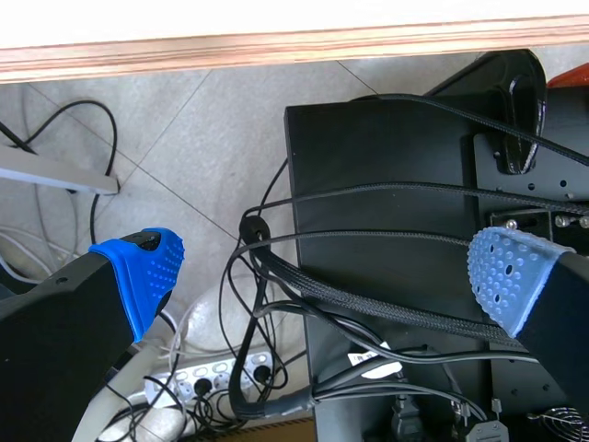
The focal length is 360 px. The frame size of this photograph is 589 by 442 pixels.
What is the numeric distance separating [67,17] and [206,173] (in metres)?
0.743

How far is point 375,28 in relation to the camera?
0.253 ft

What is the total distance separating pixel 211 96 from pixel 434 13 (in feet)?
2.555

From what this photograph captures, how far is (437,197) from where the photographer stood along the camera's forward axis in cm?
31.5

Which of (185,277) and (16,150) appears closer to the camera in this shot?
(16,150)

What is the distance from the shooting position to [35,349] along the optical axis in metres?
0.063

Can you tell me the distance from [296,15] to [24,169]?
530 millimetres

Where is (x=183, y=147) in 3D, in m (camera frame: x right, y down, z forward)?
(-0.248, -0.176, 0.785)

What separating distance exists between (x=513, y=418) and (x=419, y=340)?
11.2 centimetres

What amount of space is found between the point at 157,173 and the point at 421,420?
2.275ft

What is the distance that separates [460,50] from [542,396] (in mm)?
347

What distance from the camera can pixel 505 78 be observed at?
12.01 inches

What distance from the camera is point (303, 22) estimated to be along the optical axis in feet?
0.244

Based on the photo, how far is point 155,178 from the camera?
78.4 cm

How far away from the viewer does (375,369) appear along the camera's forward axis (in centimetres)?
29.7

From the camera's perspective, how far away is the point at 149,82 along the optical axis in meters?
0.773

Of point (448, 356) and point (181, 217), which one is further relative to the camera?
point (181, 217)

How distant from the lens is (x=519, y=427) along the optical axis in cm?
31.4

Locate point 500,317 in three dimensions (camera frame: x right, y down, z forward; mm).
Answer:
(53, 23, 93)

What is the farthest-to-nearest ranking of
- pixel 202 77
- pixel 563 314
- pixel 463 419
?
pixel 202 77, pixel 463 419, pixel 563 314

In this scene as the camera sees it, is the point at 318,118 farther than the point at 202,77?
No

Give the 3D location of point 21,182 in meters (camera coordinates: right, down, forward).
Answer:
(-0.589, -0.098, 0.764)

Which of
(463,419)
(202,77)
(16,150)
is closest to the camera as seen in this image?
(463,419)
